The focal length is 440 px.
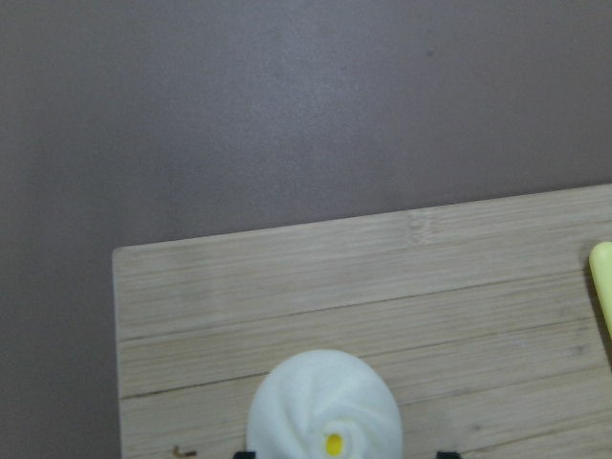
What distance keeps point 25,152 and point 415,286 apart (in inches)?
8.02

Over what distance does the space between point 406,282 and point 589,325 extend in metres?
0.090

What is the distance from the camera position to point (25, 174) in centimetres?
21.8

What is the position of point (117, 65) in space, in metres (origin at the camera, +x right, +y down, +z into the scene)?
(-0.104, -0.089, 0.242)

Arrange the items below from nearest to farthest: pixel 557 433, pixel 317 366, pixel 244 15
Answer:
1. pixel 317 366
2. pixel 557 433
3. pixel 244 15

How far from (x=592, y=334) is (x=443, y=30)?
0.192 meters

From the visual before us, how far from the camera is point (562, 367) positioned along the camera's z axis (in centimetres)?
20.2

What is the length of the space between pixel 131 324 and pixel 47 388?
0.156 feet

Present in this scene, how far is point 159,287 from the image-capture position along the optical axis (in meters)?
0.195

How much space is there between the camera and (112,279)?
0.681ft

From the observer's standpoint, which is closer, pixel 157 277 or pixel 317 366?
pixel 317 366

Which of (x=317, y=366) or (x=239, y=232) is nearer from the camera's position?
(x=317, y=366)

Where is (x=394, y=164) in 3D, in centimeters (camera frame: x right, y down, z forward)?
(4.8, -3.5, 24.2)

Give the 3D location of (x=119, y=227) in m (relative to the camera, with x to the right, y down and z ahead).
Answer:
(-0.092, 0.000, 0.216)

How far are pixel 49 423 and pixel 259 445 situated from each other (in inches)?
3.82

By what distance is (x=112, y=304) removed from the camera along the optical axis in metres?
0.204

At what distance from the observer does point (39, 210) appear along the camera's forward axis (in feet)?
0.702

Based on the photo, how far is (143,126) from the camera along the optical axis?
9.18 inches

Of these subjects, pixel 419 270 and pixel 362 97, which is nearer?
pixel 419 270

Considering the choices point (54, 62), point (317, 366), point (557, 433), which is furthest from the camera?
point (54, 62)

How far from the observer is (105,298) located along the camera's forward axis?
0.205 m

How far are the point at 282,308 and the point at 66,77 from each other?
0.170 meters

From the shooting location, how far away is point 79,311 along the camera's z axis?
0.664 ft
